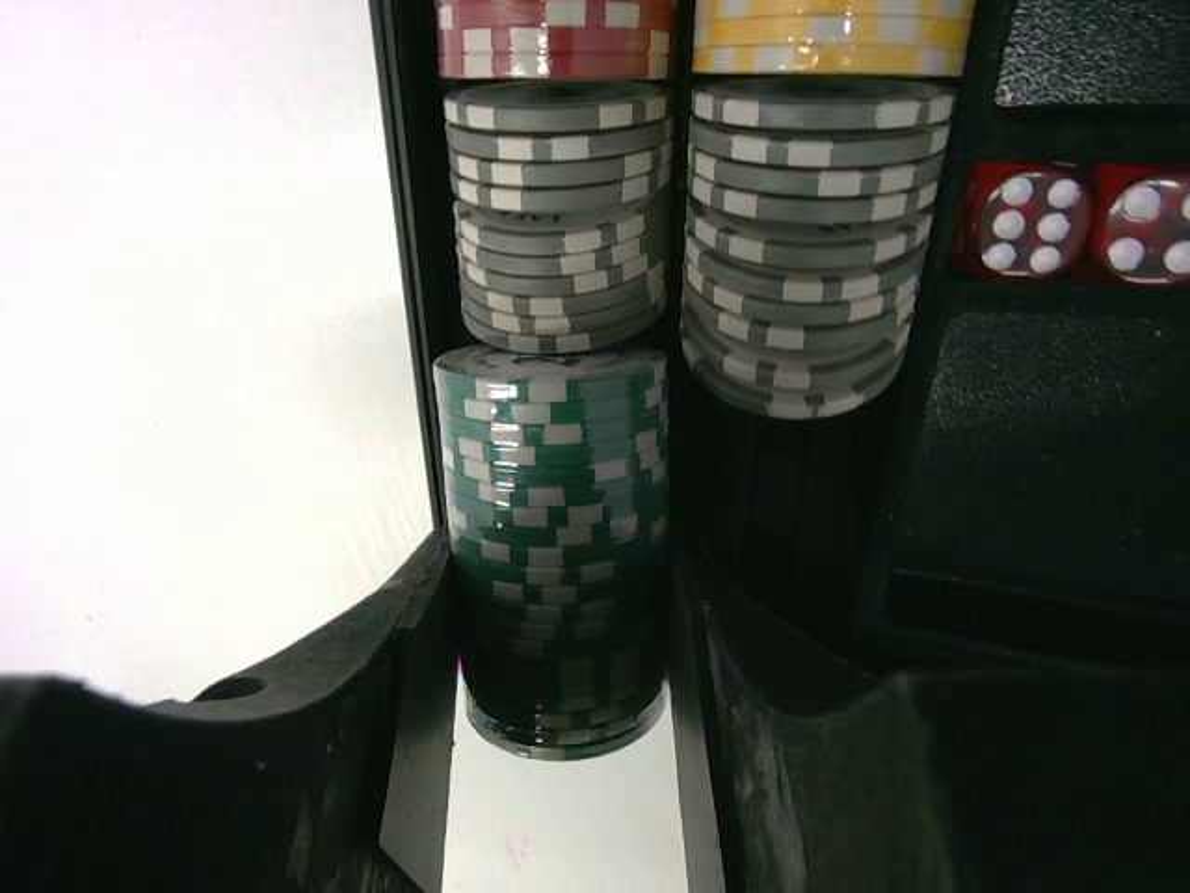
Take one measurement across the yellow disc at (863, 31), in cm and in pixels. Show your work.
Physical size ≈ 3.7 cm
Edges: (696, 31), (967, 31)
Apparent size = 967 − 696 = 271 px
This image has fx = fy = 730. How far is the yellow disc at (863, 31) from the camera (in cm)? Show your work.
Distance from the camera = focal length × physical size / apparent size = 730 × 3.7 / 271 = 10.0 cm
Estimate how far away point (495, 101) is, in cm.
11.5
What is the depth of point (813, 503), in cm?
16.4
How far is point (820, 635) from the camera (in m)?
0.16
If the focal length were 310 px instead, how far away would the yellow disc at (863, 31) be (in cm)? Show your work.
Distance from the camera = focal length × physical size / apparent size = 310 × 3.7 / 271 = 4.2 cm
